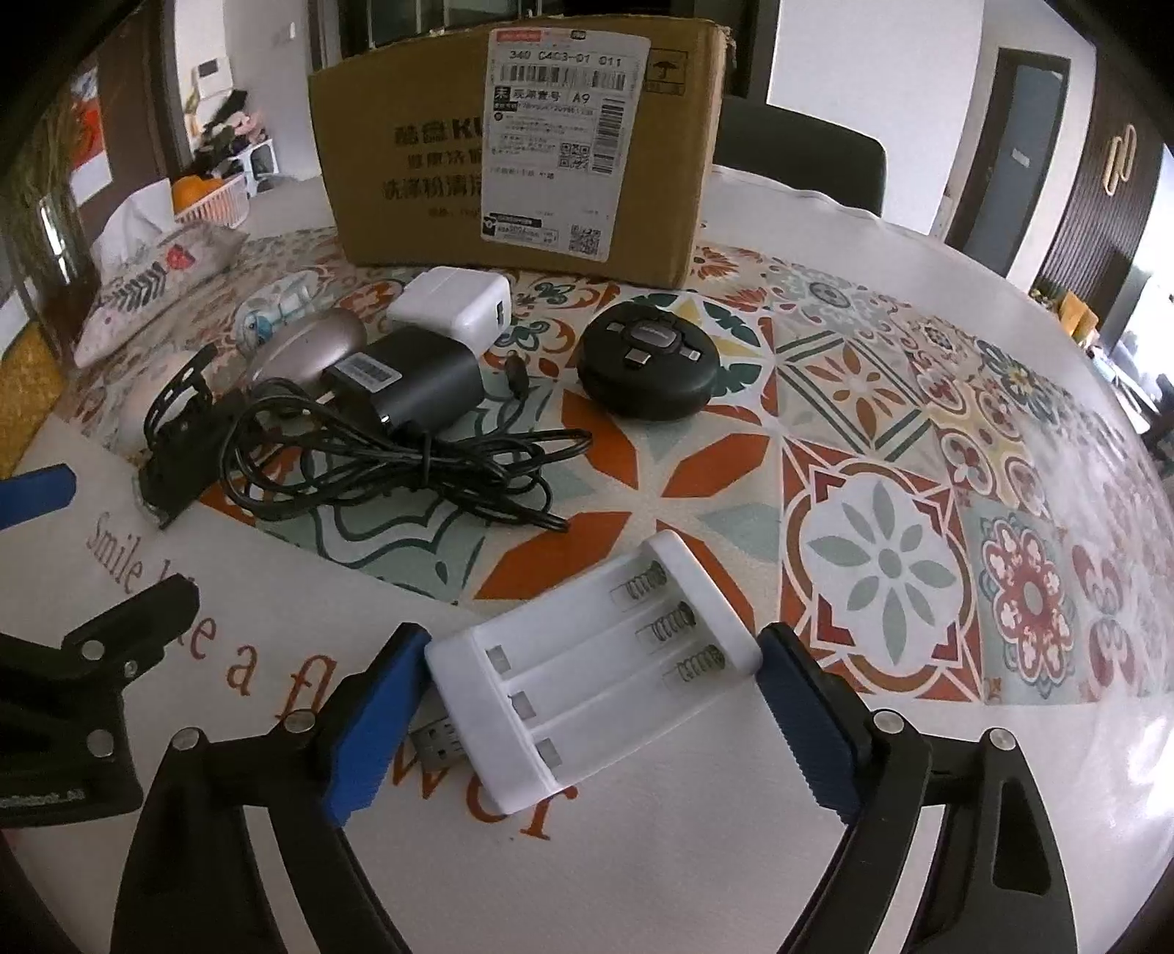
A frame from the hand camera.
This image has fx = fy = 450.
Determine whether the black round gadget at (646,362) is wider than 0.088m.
no

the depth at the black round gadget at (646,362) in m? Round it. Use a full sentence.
The distance between the lens and the black round gadget at (646,362) is 0.15m.

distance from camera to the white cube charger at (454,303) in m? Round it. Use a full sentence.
Seen from the camera, the white cube charger at (454,303) lies at a depth of 0.17m.

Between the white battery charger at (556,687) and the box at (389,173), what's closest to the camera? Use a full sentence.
Between the white battery charger at (556,687) and the box at (389,173), the one more in the foreground is the white battery charger.

